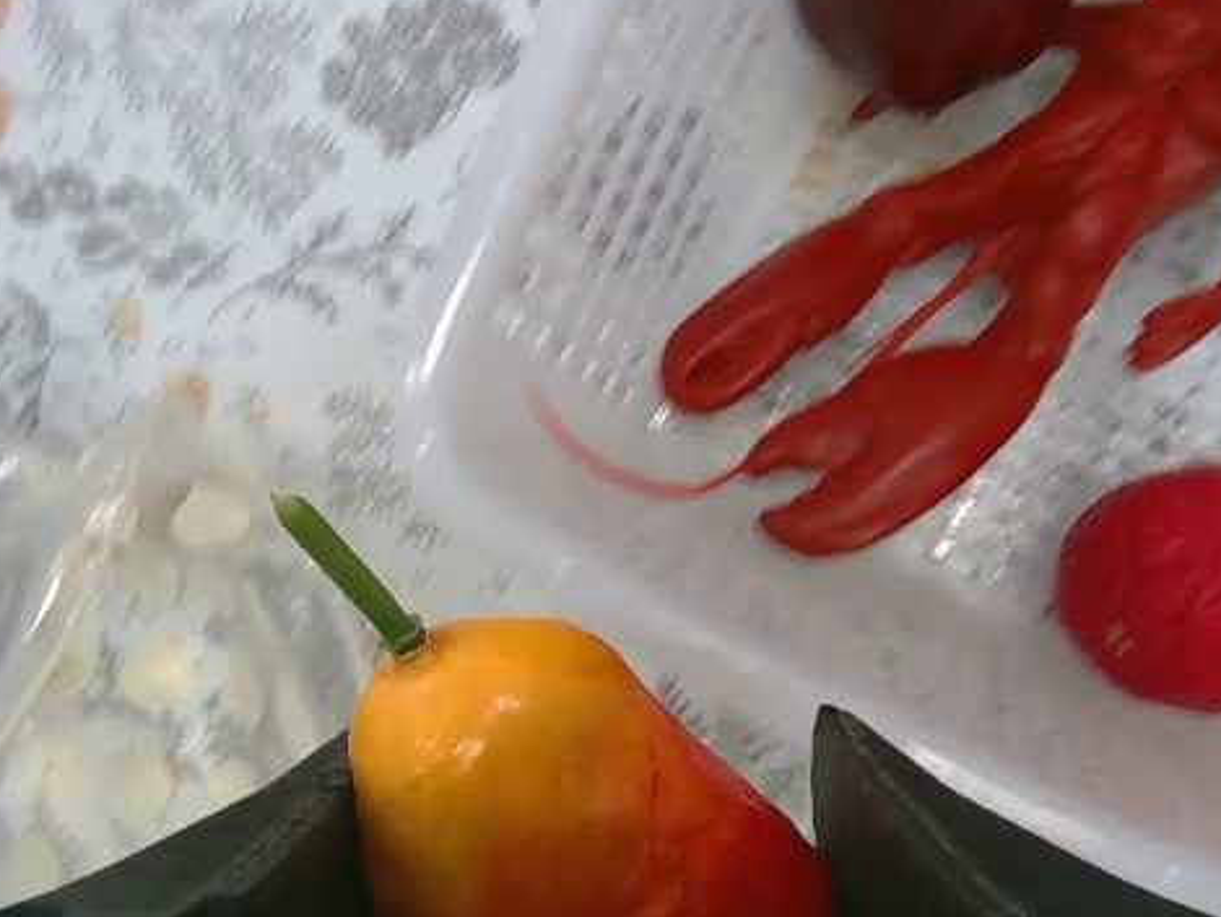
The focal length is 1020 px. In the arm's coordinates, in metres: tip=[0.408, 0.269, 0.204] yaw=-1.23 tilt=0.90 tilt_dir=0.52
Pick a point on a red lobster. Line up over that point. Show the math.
Red lobster: at (1185, 94)
Going straight down, the gripper lands at: (614, 732)
Offset right in the picture ≈ 0.117 m
Offset up in the picture ≈ 0.150 m
Picture right, in the arm's axes = (cos(yaw), sin(yaw)) = (cos(-1.23), sin(-1.23)) = (0.334, -0.942)
Picture up, in the arm's axes = (-sin(yaw), cos(yaw)) = (0.942, 0.334)
Move = offset right * picture right + offset up * picture up = 0.117 * (0.334, -0.942) + 0.150 * (0.942, 0.334) = (0.180, -0.060) m
New position = tip + move = (0.408, 0.269) + (0.180, -0.060) = (0.588, 0.209) m
Length of the move = sqrt(0.180^2 + (-0.060)^2) = 0.190 m
Lined up already (within 0.02 m)? 0.190 >= 0.02, so no
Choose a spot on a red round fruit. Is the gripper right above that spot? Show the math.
Red round fruit: at (1204, 583)
Going straight down, the gripper lands at: (614, 732)
Offset right in the picture ≈ 0.114 m
Offset up in the picture ≈ 0.025 m
Picture right, in the arm's axes = (cos(yaw), sin(yaw)) = (cos(-1.23), sin(-1.23)) = (0.334, -0.942)
Picture up, in the arm's axes = (-sin(yaw), cos(yaw)) = (0.942, 0.334)
Move = offset right * picture right + offset up * picture up = 0.114 * (0.334, -0.942) + 0.025 * (0.942, 0.334) = (0.062, -0.099) m
New position = tip + move = (0.408, 0.269) + (0.062, -0.099) = (0.470, 0.170) m
Length of the move = sqrt(0.062^2 + (-0.099)^2) = 0.117 m
Lined up (within 0.02 m)? 0.117 >= 0.02, so no
